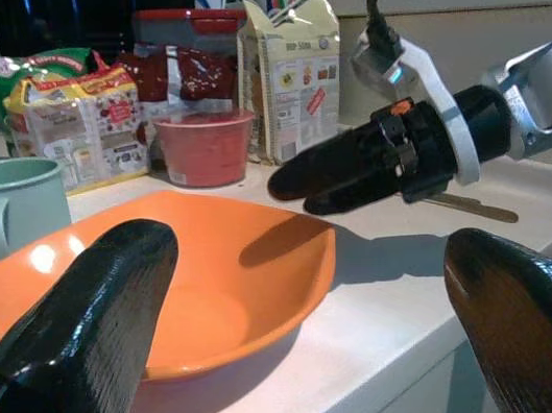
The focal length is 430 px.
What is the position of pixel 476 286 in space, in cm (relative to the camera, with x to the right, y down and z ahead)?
(4.1, 1.6, 8.7)

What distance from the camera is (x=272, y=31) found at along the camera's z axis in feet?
1.841

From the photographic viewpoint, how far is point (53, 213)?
1.118 ft

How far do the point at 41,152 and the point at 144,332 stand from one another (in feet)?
1.558

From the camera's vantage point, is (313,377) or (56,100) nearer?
(313,377)

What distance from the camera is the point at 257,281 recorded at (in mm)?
295

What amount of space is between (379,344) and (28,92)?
459mm

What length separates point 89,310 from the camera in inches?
2.51

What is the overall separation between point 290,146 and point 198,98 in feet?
0.476

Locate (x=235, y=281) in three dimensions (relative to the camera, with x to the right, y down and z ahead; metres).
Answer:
(-0.029, 0.053, 0.303)

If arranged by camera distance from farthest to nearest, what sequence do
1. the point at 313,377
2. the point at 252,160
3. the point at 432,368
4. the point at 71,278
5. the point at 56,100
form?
the point at 252,160
the point at 56,100
the point at 432,368
the point at 313,377
the point at 71,278

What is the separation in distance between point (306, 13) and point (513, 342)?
2.036 feet

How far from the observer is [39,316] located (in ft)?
0.206

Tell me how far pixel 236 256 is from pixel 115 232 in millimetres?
224

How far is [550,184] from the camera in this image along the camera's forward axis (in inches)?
18.85

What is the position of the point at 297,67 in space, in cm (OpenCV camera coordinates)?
(3.0, -19.0, 57.8)

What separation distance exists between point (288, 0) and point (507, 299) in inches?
25.41

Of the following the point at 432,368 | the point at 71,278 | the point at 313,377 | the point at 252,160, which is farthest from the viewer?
the point at 252,160

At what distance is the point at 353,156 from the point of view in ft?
0.800

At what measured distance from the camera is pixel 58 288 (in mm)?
68

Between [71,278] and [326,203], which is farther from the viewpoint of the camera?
[326,203]

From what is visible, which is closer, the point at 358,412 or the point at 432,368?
the point at 358,412

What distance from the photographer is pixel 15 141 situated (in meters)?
0.508
